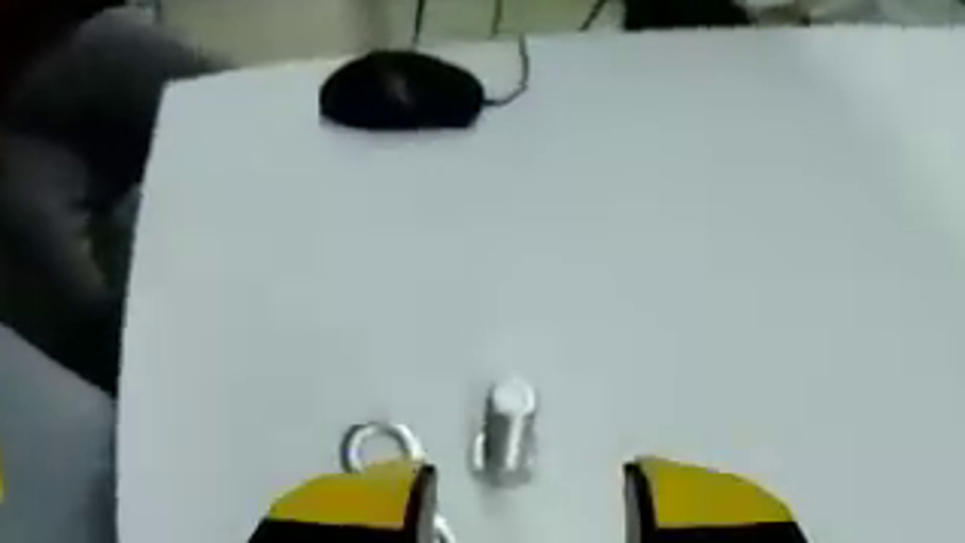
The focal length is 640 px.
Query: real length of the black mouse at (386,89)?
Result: about 11.5 cm
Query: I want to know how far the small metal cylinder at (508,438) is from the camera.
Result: about 24.4 cm
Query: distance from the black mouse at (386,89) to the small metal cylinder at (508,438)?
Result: about 26.5 cm
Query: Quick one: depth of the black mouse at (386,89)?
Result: about 43.3 cm
